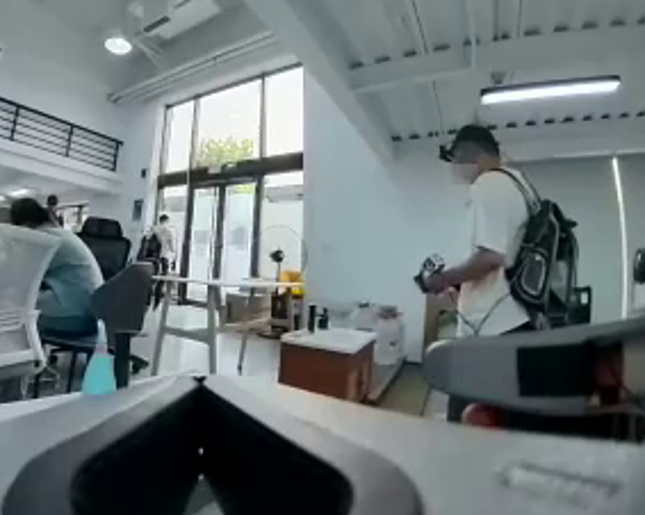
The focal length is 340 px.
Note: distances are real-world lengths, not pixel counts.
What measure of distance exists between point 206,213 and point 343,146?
8.530 feet

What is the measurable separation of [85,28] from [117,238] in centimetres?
559.0

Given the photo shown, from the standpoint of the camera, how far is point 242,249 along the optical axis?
5428mm

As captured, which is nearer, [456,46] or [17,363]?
[17,363]

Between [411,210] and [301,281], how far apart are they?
167.8 centimetres

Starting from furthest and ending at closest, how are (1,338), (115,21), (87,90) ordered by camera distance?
(87,90) > (115,21) > (1,338)

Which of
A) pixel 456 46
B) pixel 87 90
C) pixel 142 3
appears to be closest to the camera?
pixel 456 46

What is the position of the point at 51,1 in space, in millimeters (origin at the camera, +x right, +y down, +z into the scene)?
(-4445, -4601, 3692)

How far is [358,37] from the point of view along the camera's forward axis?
235.7 cm

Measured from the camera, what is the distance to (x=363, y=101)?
119.93 inches

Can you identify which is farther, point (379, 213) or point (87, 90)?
point (87, 90)

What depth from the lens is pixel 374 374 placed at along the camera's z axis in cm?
378.9

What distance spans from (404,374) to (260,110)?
14.254ft

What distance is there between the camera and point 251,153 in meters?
5.397

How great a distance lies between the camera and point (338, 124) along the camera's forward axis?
15.502ft

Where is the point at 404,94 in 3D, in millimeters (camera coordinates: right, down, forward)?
(878, -1541, 3303)

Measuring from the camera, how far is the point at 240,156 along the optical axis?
5465 mm

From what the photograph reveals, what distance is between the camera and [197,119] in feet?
18.961

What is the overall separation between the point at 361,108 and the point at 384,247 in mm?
1973

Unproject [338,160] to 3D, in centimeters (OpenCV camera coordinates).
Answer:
(25.5, -130.1, 473.6)

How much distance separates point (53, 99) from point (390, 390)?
23.204 ft

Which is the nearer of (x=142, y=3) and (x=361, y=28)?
(x=361, y=28)

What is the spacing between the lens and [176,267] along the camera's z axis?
19.022ft
